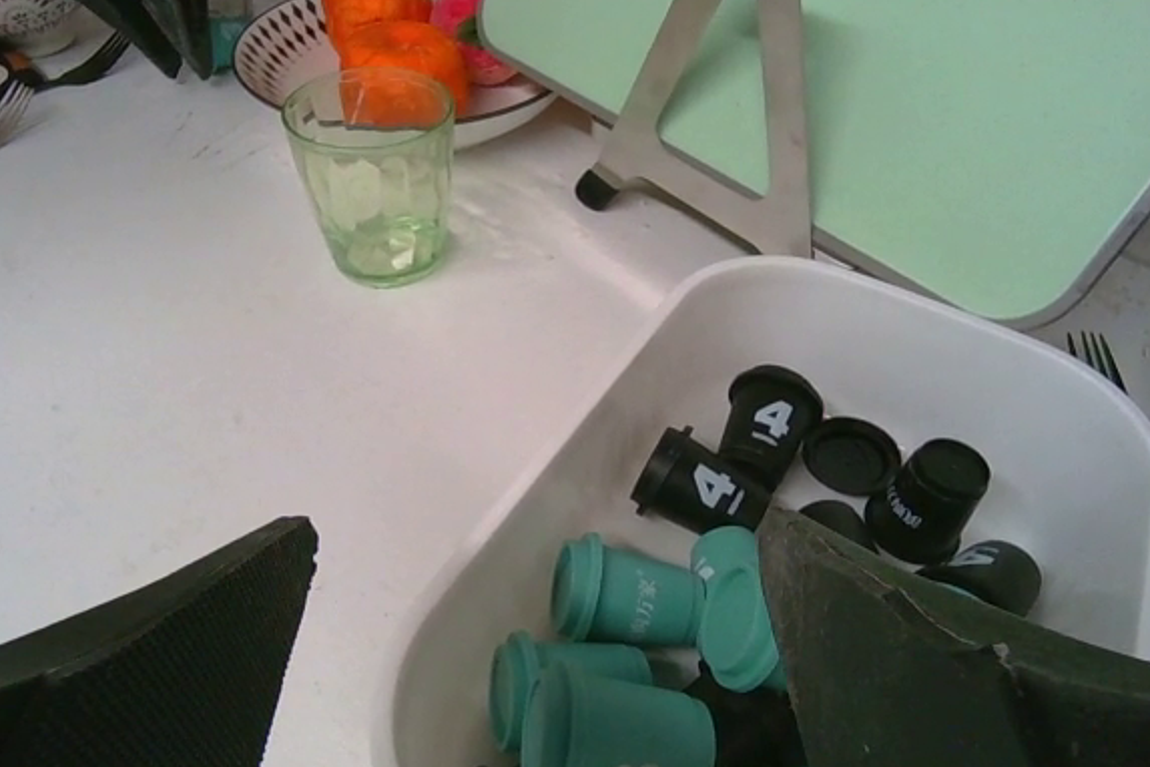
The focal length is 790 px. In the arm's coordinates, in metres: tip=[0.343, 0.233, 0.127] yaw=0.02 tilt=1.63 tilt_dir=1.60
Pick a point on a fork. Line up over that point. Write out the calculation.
Fork: pixel (1098, 346)
Spot straight below the gripper: (509, 722)
Error right in the picture: about 0.254 m
Error up in the picture: about 0.178 m
Picture right, in the arm's axes = (cos(yaw), sin(yaw)) = (cos(0.02), sin(0.02)) = (1.000, 0.020)
Picture up, in the arm's axes = (-sin(yaw), cos(yaw)) = (-0.020, 1.000)
Move = error right * picture right + error up * picture up = 0.254 * (1.000, 0.020) + 0.178 * (-0.020, 1.000) = (0.250, 0.183) m
Goal = tip + move = (0.343, 0.233) + (0.250, 0.183) = (0.593, 0.416) m
Distance to move = sqrt(0.250^2 + 0.183^2) = 0.310 m
Lined up already (within 0.02 m)? 0.310 >= 0.02, so no
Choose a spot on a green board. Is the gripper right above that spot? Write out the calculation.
Green board: pixel (992, 89)
Spot straight below the gripper: (509, 722)
Error right in the picture: about 0.170 m
Error up in the picture: about 0.199 m
Picture right, in the arm's axes = (cos(yaw), sin(yaw)) = (cos(0.02), sin(0.02)) = (1.000, 0.020)
Picture up, in the arm's axes = (-sin(yaw), cos(yaw)) = (-0.020, 1.000)
Move = error right * picture right + error up * picture up = 0.170 * (1.000, 0.020) + 0.199 * (-0.020, 1.000) = (0.166, 0.202) m
Goal = tip + move = (0.343, 0.233) + (0.166, 0.202) = (0.509, 0.435) m
Distance to move = sqrt(0.166^2 + 0.202^2) = 0.261 m
Lined up (within 0.02 m)? 0.261 >= 0.02, so no
